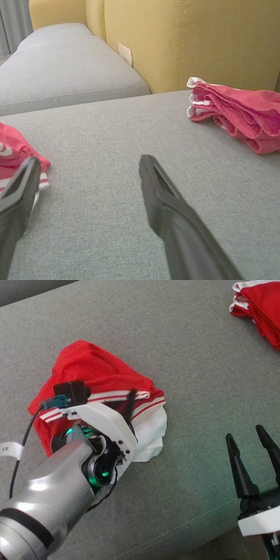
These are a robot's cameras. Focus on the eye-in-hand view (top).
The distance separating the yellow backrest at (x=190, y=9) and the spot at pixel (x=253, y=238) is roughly 0.52 m.
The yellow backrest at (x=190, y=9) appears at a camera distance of 0.58 m.
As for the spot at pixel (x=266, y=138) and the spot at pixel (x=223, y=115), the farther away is the spot at pixel (x=223, y=115).
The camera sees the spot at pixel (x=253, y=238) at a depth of 0.22 m.
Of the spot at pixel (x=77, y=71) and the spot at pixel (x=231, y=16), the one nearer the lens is the spot at pixel (x=231, y=16).
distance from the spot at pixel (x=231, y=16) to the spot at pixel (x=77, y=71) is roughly 0.42 m
